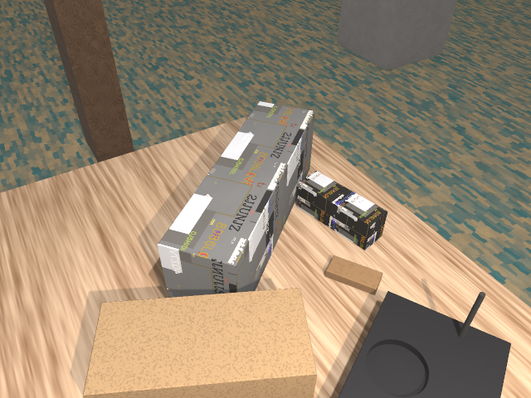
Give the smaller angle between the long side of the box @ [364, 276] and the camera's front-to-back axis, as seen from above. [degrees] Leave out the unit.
64
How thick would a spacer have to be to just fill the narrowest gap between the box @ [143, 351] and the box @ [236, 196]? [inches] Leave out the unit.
0.5
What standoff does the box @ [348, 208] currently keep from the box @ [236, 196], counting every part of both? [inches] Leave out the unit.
0.2
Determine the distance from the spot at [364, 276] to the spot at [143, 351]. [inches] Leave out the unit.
9.0
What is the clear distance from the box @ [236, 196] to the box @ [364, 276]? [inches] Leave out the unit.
2.4
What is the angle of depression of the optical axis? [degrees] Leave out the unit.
41
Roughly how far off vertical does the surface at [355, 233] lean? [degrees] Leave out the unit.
0
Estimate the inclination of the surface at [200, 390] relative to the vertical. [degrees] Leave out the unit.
0
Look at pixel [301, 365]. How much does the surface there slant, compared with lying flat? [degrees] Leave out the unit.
0
